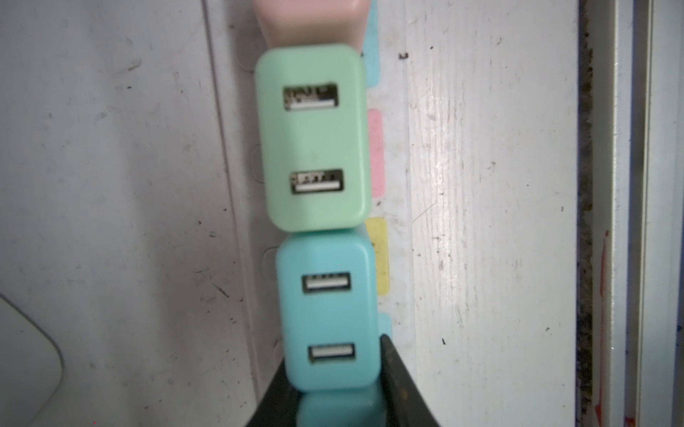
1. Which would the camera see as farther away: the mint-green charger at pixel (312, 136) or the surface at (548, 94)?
The surface at (548, 94).
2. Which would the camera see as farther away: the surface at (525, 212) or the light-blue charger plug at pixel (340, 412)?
The surface at (525, 212).
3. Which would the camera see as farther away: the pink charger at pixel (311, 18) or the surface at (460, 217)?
The surface at (460, 217).
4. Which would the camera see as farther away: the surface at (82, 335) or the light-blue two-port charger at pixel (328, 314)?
The surface at (82, 335).
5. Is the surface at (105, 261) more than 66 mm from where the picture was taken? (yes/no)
Yes.
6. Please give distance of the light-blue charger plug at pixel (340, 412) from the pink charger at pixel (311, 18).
0.092 m.
